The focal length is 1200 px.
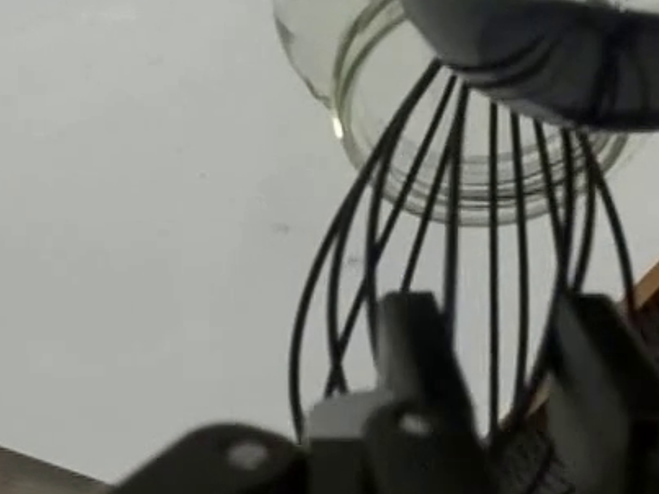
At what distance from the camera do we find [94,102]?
0.459 m

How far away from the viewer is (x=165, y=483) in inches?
4.52

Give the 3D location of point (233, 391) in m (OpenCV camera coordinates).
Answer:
(-0.046, 0.068, 0.566)

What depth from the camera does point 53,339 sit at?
0.547 m

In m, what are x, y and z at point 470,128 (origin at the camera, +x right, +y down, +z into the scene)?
(0.028, -0.024, 0.244)

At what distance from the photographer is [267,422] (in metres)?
0.579

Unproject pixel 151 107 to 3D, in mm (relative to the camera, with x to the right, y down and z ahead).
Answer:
(-69, -54, 460)

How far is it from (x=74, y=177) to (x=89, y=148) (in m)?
0.016

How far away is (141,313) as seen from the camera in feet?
1.750

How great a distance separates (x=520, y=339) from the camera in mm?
516

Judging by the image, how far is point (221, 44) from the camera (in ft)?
1.446

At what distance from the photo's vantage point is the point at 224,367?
0.554 meters

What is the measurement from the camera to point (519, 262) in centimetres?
48.4
